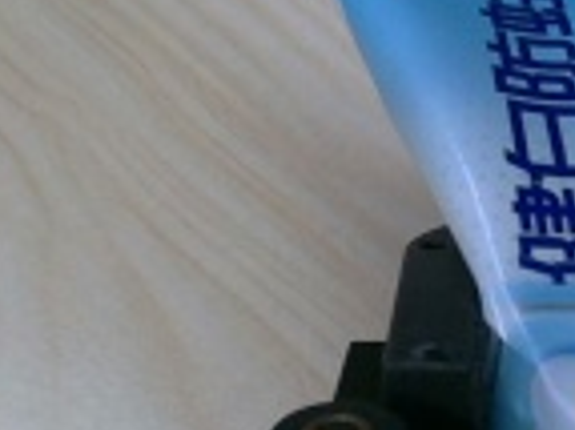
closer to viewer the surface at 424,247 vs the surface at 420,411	The surface at 420,411
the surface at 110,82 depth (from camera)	16.4 centimetres
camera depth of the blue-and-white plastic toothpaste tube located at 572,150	8.3 centimetres
